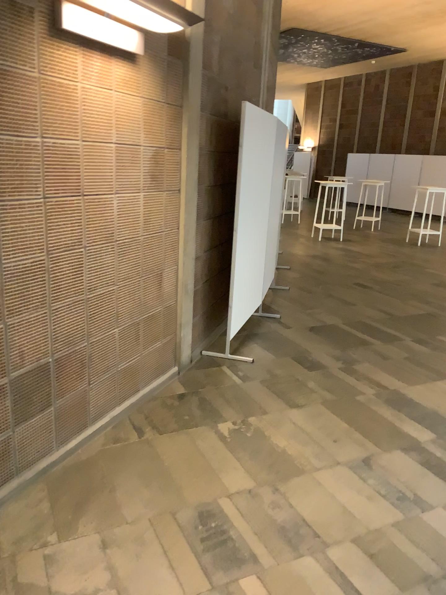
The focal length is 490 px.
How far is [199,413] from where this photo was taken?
3088 millimetres

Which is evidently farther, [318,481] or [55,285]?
[318,481]

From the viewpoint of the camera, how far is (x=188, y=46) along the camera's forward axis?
10.1 feet

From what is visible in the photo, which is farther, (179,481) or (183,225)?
(183,225)

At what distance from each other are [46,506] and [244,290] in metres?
2.69

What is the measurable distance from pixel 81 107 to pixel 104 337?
3.91 feet

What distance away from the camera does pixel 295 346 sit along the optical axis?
4.29 meters

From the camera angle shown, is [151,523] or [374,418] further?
[374,418]

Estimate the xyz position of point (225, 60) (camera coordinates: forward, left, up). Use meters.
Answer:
(3.82, -0.01, 1.82)

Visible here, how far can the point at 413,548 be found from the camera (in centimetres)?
206

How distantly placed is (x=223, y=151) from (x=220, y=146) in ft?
0.21

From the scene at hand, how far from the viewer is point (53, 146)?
216 cm

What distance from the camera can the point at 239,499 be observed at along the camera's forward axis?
2.31 metres

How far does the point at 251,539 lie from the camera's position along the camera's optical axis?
81.7 inches

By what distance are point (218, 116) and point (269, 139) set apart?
21.8 inches

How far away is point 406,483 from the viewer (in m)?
2.48

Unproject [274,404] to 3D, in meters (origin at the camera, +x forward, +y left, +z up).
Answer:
(3.25, -0.33, -0.72)

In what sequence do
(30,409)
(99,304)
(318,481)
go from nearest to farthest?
(30,409) < (318,481) < (99,304)

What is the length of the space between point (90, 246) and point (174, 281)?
96cm

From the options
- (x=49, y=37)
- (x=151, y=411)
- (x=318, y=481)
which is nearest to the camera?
(x=49, y=37)

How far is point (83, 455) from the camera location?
261 cm

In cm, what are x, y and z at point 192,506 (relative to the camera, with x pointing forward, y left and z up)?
(225, 14, -96)

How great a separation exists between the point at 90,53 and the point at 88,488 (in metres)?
2.04
